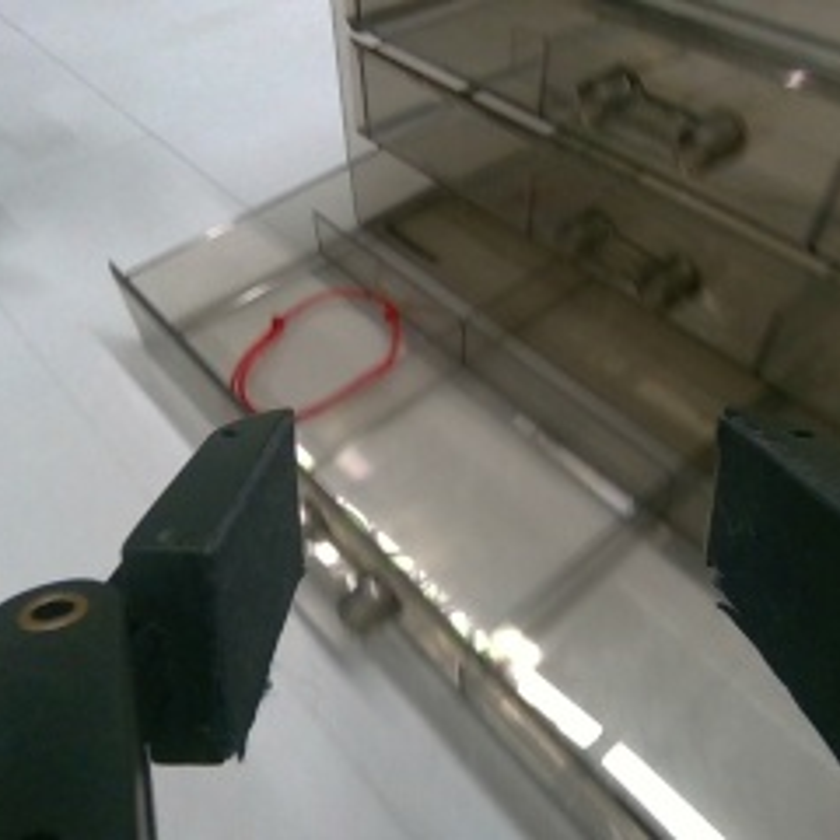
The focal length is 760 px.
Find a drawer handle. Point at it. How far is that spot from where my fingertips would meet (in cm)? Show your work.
Where the fingertips would meet: pixel (495, 477), depth ≈ 11.2 cm
Drawer handle: pixel (624, 113), depth ≈ 15.4 cm
Ahead = object depth − fingertip depth = 15.4 − 11.2 = 4.2 cm
Right of the fingertips ≈ 3.0 cm
Down from the fingertips ≈ -7.1 cm
Total distance = √(ahead² + right² + down²) = √(4.2² + 3.0² + (-7.1)²) = 8.8 cm
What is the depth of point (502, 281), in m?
0.250
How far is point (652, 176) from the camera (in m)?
0.162
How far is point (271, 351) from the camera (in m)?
0.233
